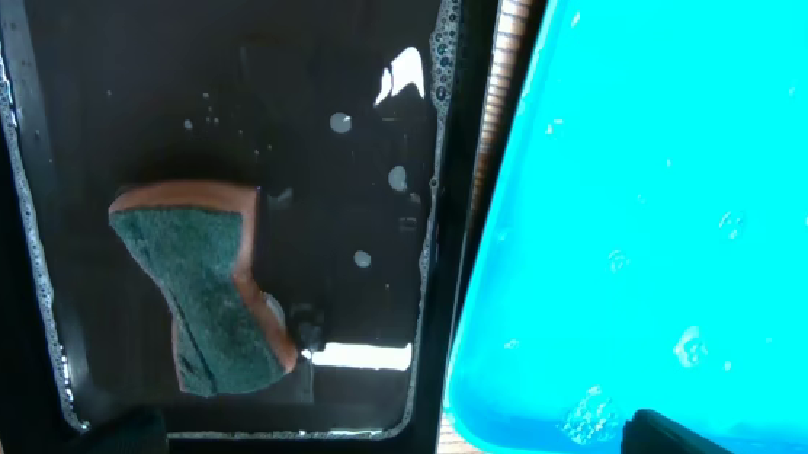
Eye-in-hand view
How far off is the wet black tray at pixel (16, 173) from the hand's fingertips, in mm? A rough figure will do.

Approximately 193 mm.

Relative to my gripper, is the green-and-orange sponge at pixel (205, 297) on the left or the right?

Left!

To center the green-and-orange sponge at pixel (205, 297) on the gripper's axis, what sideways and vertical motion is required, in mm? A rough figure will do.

You'd move 80 mm left and 28 mm down.

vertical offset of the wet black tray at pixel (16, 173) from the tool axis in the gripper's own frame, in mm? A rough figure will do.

Go 21 mm up.

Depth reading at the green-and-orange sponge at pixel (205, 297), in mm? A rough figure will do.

Roughly 199 mm from the viewpoint.

